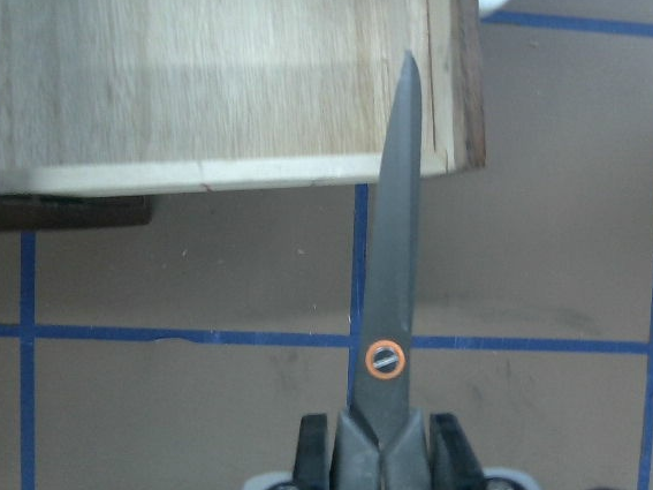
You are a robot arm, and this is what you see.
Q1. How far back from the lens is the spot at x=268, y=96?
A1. 10.7 in

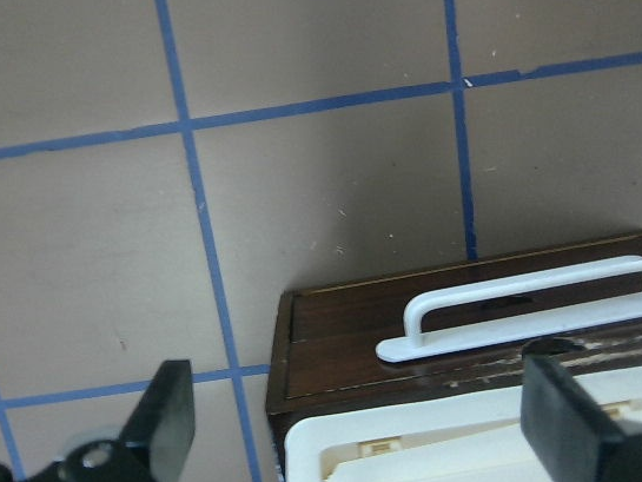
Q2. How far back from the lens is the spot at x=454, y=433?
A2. 11.2 in

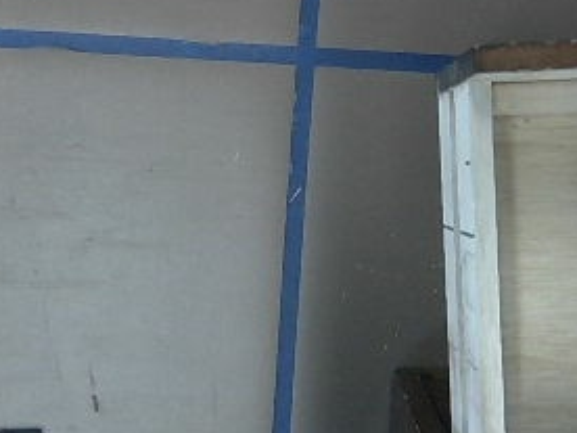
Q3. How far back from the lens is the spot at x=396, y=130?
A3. 20.2 in

